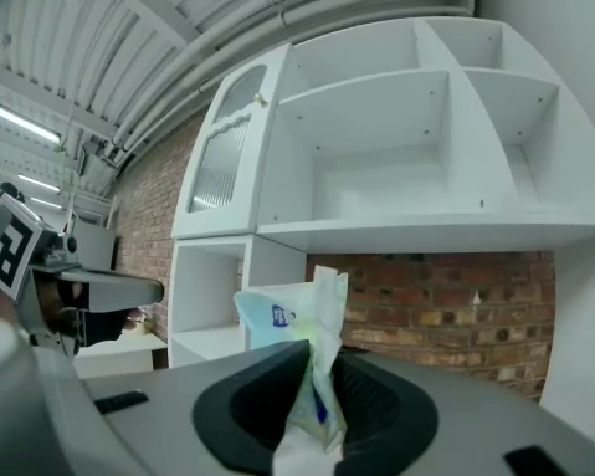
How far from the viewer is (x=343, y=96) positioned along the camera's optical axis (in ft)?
1.18

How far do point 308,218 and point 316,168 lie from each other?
7.10 inches

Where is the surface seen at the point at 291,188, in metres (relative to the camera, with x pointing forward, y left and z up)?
(0.461, 0.016, 0.123)

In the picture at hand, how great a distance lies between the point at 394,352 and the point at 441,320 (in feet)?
0.53

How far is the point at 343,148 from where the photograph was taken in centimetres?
53.5

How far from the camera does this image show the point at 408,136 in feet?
1.42

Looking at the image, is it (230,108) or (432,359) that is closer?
(432,359)

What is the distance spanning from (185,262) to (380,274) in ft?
1.80

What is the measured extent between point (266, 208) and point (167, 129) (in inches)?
84.05

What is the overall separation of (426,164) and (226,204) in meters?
0.52

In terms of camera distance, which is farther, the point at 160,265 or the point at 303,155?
the point at 160,265

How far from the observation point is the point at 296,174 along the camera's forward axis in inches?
19.07

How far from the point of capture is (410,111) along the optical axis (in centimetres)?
35.4

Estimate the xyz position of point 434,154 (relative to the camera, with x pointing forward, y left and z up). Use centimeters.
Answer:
(43.1, -38.0, 24.5)

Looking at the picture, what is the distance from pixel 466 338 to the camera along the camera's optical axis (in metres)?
0.35

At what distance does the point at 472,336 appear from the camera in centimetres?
34.2

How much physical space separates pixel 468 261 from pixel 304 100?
1.955 feet

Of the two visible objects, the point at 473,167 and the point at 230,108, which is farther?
the point at 230,108

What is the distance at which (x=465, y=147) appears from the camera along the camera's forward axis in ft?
0.84

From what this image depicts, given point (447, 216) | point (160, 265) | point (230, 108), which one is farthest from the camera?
point (160, 265)

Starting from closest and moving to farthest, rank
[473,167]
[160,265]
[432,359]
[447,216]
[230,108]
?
1. [447,216]
2. [473,167]
3. [432,359]
4. [230,108]
5. [160,265]

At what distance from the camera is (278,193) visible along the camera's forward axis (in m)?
0.41

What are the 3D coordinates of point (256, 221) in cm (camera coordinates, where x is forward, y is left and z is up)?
(34.4, 7.5, 3.0)
